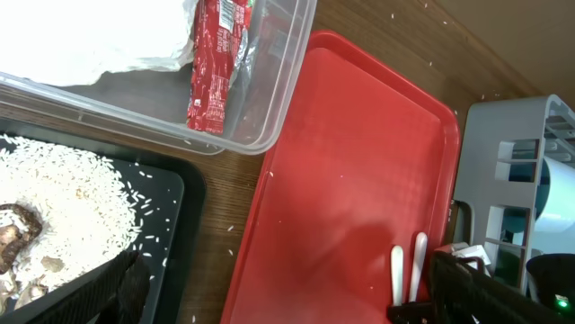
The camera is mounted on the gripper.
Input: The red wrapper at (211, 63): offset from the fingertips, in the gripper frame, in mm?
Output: 64 left, then 39 up, then 188 forward
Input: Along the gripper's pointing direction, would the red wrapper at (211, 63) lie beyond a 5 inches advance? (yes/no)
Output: yes
